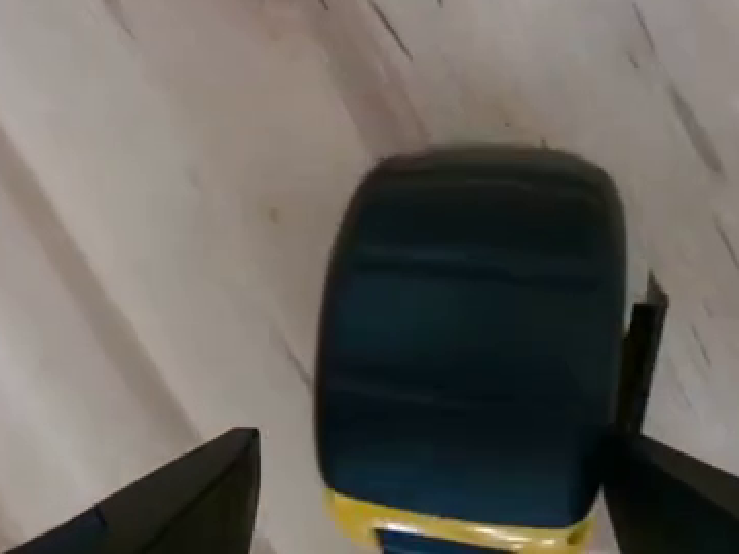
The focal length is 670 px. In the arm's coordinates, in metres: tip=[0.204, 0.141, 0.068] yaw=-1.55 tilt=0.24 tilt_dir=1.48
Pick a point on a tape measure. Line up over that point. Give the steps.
Tape measure: at (471, 353)
Spot straight below the gripper: (436, 449)
Gap right in the image ≈ 0.004 m
Gap up in the image ≈ 0.018 m
Image right, in the arm's axes = (cos(yaw), sin(yaw)) = (cos(-1.55), sin(-1.55)) = (0.021, -1.000)
Image up, in the arm's axes = (-sin(yaw), cos(yaw)) = (1.000, 0.021)
Move = gap right * image right + gap up * image up = 0.004 * (0.021, -1.000) + 0.018 * (1.000, 0.021) = (0.018, -0.004) m
New position = tip + move = (0.204, 0.141) + (0.018, -0.004) = (0.222, 0.137) m
Length of the move = sqrt(0.018^2 + (-0.004)^2) = 0.018 m
Lined up already (within 0.02 m)? 0.018 < 0.02, so yes
